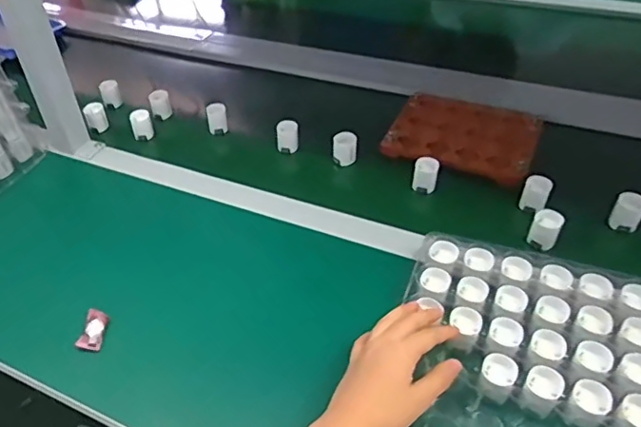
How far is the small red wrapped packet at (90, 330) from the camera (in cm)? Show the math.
Opposite edges: (99, 310), (86, 351)
Actual size ≈ 4.6 cm
Size in pixels = √((99 − 86)² + (351 − 310)²) = 43 px
Focal length ≈ 550 px
Distance = focal length × actual size ÷ size in pixels = 550 × 4.6 ÷ 43 = 58.8 cm
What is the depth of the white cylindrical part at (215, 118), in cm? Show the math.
Opposite edges: (215, 102), (218, 134)
Actual size ≈ 5.0 cm
Size in pixels = √((218 − 215)² + (134 − 102)²) = 32 px
Distance = focal length × actual size ÷ size in pixels = 550 × 5.0 ÷ 32 = 85.9 cm
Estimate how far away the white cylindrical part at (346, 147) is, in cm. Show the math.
Opposite edges: (345, 131), (345, 167)
Actual size ≈ 5.0 cm
Size in pixels = 167 − 131 = 36 px
Distance = focal length × actual size ÷ size in pixels = 550 × 5.0 ÷ 36 = 76.4 cm
